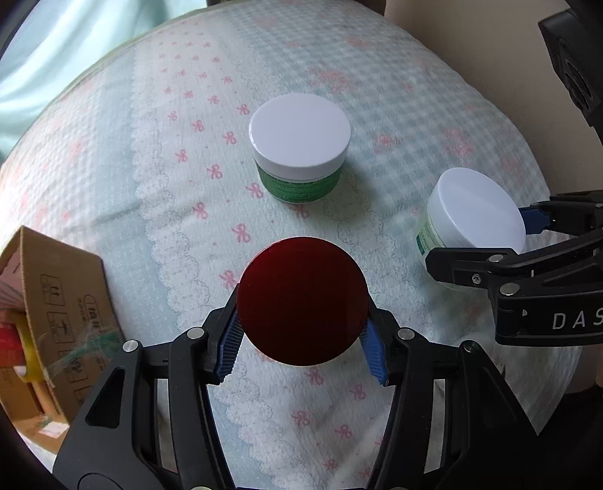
The white-lidded jar at (475,220) has a depth from the camera of 10 cm.
Of the checked bedspread at (414,113) and the red-lidded jar at (303,300), the one nearer the lens is the red-lidded jar.
The green jar at (300,147) lies at roughly 14 cm from the camera.
Seen from the camera, the spot at (343,218) lies at a depth of 18 cm.
In this image, the depth of the spot at (301,332) is roughly 8 cm.
